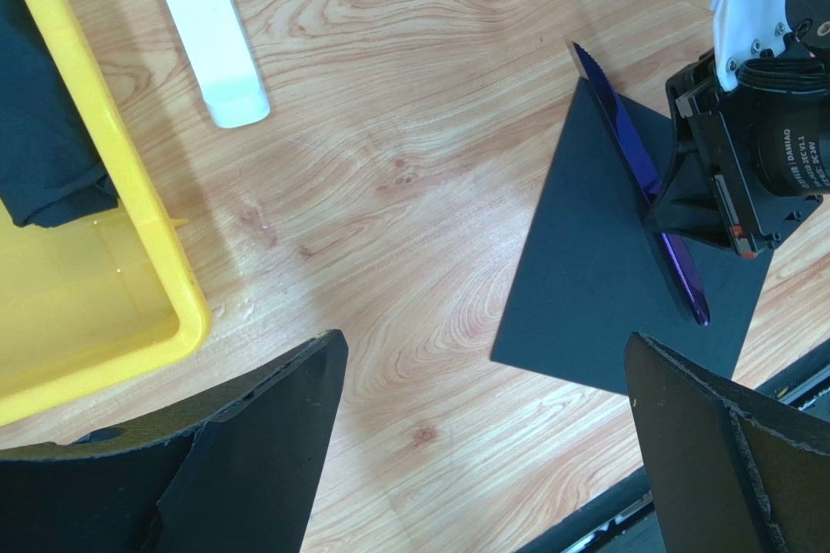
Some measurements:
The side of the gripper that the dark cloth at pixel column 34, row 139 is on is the left.
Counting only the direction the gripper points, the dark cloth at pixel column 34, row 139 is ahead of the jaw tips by 12 cm.
